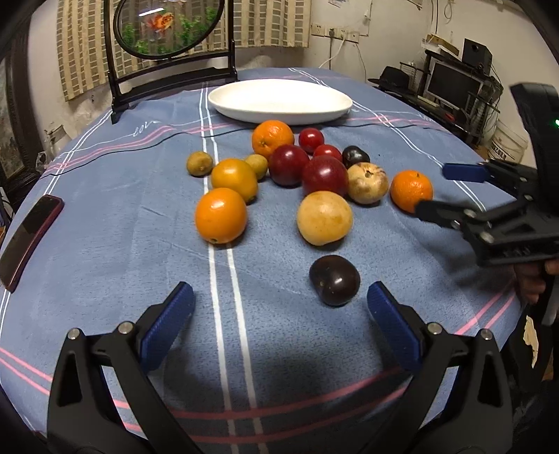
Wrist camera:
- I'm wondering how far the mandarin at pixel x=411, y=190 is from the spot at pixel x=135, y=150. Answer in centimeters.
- Just about 35.0 cm.
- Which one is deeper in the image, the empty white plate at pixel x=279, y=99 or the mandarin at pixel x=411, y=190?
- The farther one is the empty white plate.
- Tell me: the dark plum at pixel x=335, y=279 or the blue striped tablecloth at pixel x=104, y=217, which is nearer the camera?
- It looks like the dark plum is nearer.
